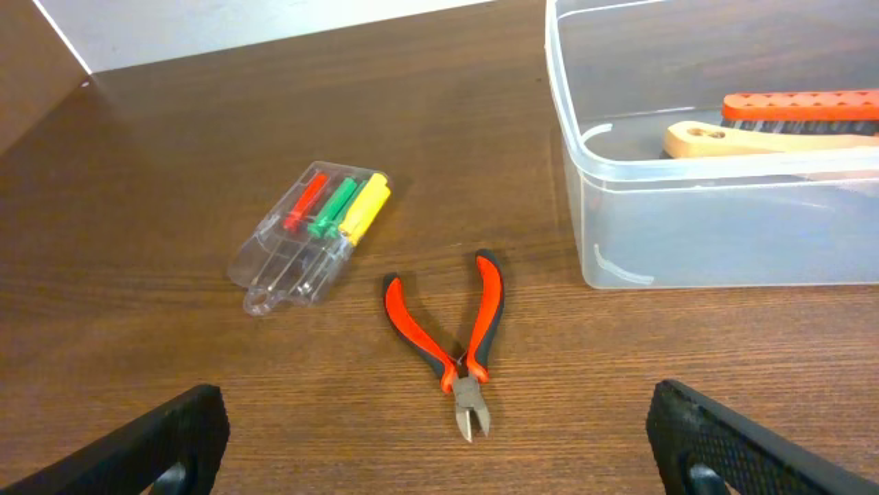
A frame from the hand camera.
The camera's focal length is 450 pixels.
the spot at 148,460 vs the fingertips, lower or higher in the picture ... Lower.
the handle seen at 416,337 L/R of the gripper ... Left.
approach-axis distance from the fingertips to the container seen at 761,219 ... 11cm.
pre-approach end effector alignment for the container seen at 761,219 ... 14cm right; 0cm up.
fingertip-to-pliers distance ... 13cm.
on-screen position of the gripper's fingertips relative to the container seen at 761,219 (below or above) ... Below.
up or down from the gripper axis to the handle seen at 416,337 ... Down.
